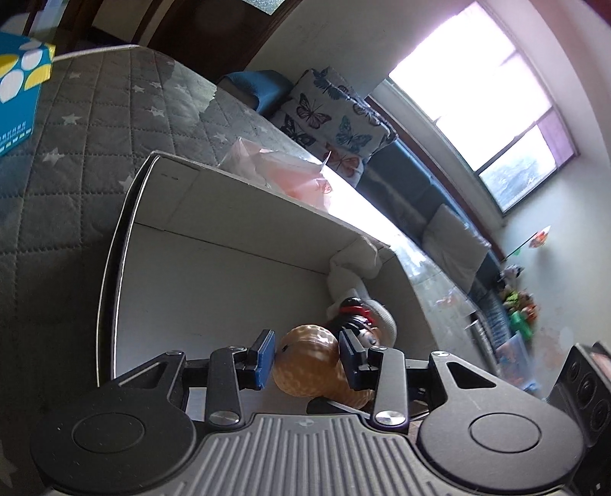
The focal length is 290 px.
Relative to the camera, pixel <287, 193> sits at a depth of 28.9 centimeters.
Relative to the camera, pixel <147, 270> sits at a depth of 18.4 centimeters.
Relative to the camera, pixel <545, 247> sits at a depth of 195.1 centimeters.
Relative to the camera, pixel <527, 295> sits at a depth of 189.4 centimeters.
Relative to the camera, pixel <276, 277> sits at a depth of 27.1 centimeters.
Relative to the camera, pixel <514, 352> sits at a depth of 154.1 centimeters.
